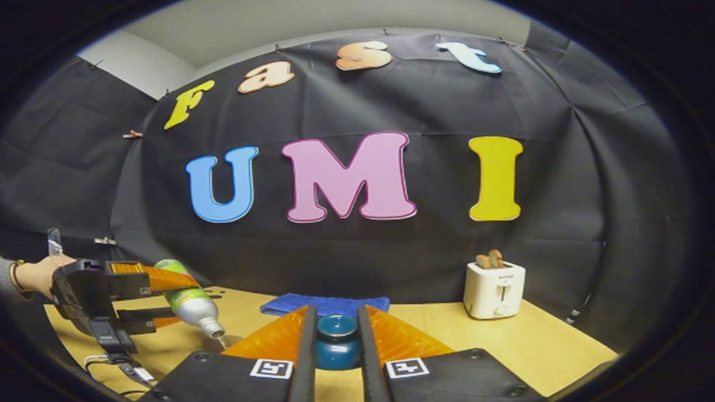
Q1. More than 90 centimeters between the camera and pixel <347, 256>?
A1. No.

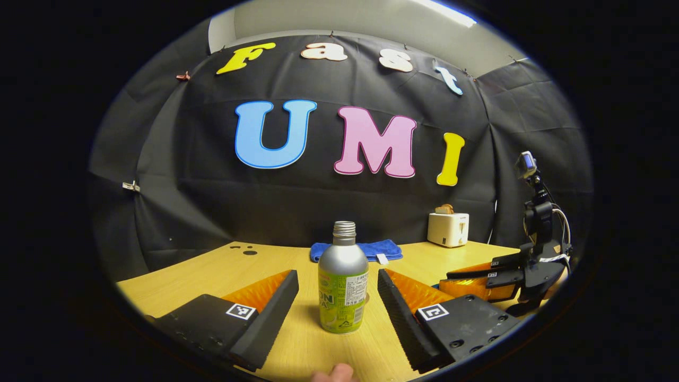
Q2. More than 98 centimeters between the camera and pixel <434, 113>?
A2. No.

